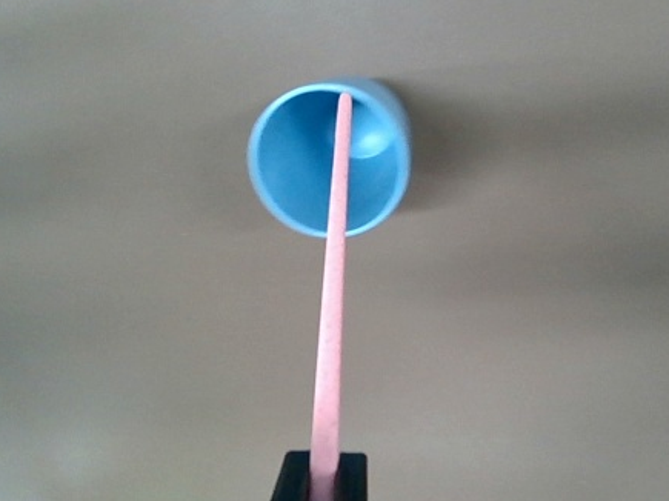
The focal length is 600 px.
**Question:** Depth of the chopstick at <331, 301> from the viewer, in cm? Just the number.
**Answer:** 18

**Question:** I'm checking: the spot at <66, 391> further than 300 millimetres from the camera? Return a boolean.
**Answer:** True

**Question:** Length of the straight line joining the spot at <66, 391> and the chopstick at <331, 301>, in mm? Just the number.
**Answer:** 441

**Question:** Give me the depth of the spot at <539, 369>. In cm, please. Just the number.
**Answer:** 44

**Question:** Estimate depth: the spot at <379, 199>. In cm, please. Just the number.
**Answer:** 33

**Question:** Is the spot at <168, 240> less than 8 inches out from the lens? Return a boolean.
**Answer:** False

